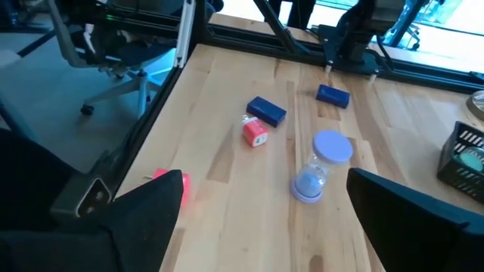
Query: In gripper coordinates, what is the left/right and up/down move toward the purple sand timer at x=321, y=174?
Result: The alignment correction needed for the purple sand timer at x=321, y=174 in the gripper frame is 0.079 metres to the right and 0.092 metres down.
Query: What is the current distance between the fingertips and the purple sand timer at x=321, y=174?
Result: The separation between the fingertips and the purple sand timer at x=321, y=174 measures 0.204 metres.
